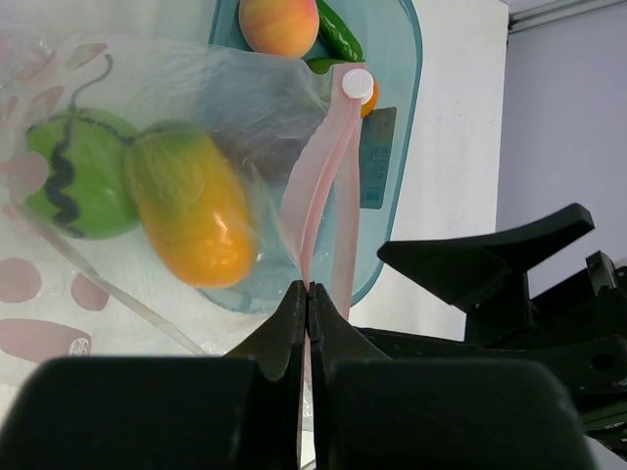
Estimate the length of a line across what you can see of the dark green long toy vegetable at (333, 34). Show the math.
Actual size: about 3.0 cm
Endpoints: (323, 41), (346, 26)
Size in the image = sqrt((346 - 323)^2 + (41 - 26)^2) = 27 px
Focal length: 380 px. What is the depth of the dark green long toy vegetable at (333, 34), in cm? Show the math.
Depth = focal length * actual size / size in the image = 380 * 3.0 / 27 = 42.2 cm
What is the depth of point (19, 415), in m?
0.032
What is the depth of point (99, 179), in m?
0.305
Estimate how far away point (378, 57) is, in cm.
46.6
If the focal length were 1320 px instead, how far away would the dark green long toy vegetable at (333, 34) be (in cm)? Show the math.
Depth = focal length * actual size / size in the image = 1320 * 3.0 / 27 = 146.7 cm
